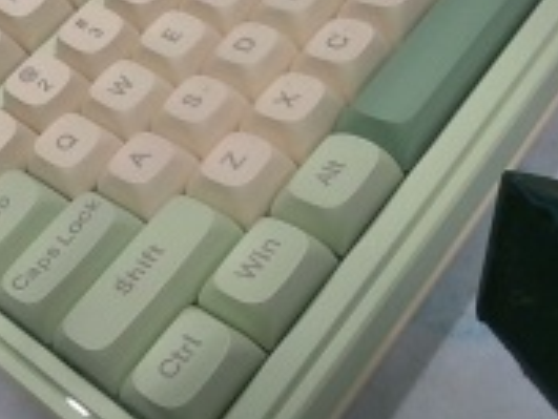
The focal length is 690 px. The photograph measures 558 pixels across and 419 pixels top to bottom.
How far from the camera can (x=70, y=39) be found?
0.167 metres

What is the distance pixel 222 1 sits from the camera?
171 millimetres

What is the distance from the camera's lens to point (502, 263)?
10.1cm

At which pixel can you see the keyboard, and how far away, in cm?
[156,196], 14.3 cm

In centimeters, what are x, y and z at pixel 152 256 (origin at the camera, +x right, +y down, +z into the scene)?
(-2.5, 0.9, 13.1)

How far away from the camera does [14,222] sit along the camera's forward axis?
14.0cm

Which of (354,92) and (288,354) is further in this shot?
(354,92)

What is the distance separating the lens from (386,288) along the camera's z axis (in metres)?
0.131

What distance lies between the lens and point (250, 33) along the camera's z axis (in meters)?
0.163

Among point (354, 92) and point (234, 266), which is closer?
point (234, 266)

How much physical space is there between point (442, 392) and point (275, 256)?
4.3 centimetres

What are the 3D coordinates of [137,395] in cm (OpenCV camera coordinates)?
(-2.5, 3.3, 11.6)

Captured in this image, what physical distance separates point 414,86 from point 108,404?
0.088m

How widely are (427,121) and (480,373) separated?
5.1cm

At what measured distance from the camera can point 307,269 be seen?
0.419 ft

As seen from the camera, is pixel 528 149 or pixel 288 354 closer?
pixel 288 354

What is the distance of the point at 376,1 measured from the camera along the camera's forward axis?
0.161 m

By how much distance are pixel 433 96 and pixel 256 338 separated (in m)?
0.062
